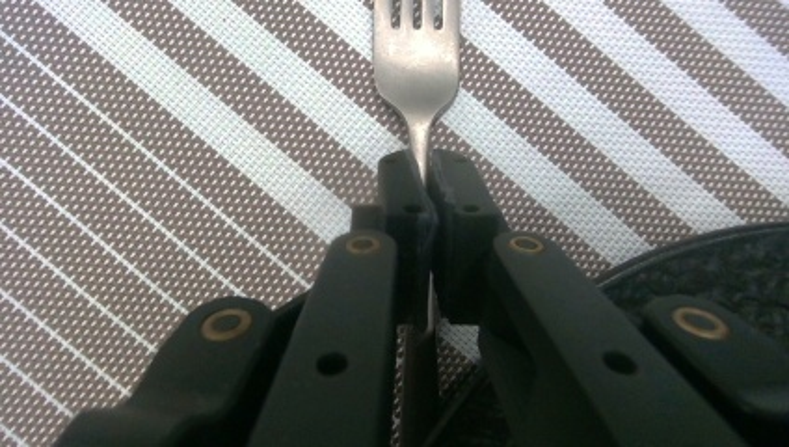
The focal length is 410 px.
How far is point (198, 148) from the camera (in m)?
0.11
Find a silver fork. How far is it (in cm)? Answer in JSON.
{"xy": [415, 51], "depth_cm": 10.1}
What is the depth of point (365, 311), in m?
0.06
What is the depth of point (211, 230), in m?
0.11
